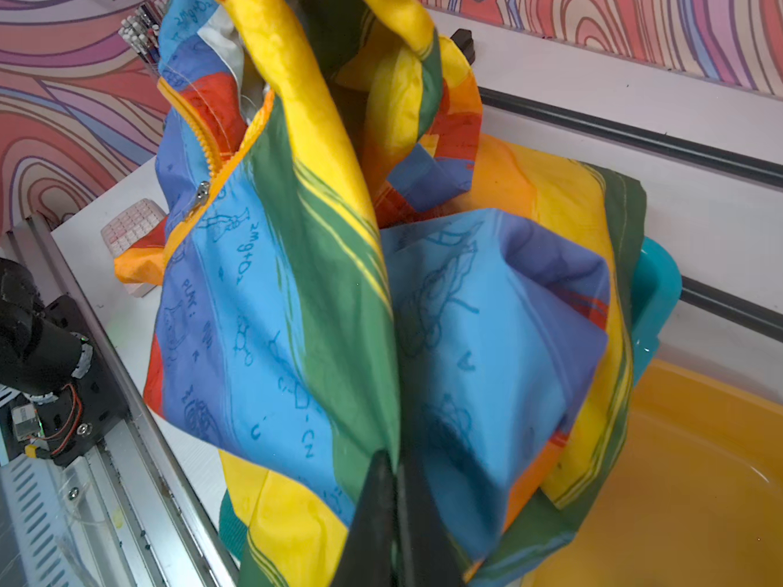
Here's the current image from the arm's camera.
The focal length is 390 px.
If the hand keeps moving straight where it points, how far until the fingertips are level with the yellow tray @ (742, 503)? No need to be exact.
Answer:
The yellow tray is 10 centimetres ahead.
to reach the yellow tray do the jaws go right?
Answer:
Yes
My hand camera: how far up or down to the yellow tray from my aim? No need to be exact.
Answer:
Jog 18 centimetres down.
